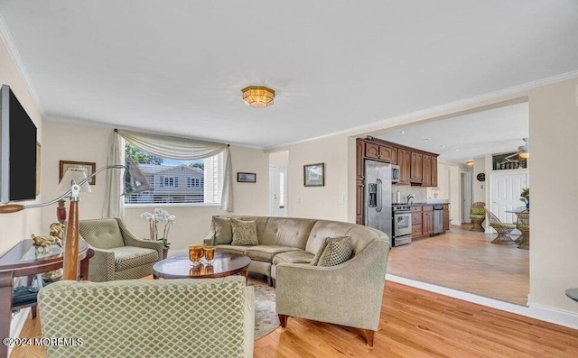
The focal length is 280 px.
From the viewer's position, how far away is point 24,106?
262 cm

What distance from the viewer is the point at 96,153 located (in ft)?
14.1

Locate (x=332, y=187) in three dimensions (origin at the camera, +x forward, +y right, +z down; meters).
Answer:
(4.90, 0.77, 0.14)

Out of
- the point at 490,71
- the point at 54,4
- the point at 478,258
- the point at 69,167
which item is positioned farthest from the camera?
the point at 478,258

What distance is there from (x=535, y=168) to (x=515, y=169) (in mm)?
6046

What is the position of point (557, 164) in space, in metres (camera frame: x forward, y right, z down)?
(2.52, 2.44, -0.13)

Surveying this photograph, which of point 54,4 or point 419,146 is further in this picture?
point 419,146

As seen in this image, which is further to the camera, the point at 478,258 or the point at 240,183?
the point at 240,183

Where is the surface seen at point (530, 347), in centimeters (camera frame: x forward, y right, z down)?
(212, 184, 129)

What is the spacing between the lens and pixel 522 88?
8.92 ft

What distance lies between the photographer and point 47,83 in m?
2.72

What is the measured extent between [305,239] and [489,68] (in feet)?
9.00

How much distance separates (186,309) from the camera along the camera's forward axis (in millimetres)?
1035

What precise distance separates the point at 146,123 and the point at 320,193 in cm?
311

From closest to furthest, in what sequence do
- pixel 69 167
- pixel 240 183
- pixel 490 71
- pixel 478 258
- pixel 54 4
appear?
1. pixel 54 4
2. pixel 490 71
3. pixel 69 167
4. pixel 478 258
5. pixel 240 183

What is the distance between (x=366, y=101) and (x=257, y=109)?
1.35 metres

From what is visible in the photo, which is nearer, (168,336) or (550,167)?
(168,336)

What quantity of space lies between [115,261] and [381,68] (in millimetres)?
3389

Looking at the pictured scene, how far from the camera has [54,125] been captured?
13.1ft

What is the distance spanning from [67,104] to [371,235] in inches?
150

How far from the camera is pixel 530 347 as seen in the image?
212cm

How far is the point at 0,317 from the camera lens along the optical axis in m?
1.60

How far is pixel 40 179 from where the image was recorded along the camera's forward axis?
3607 millimetres
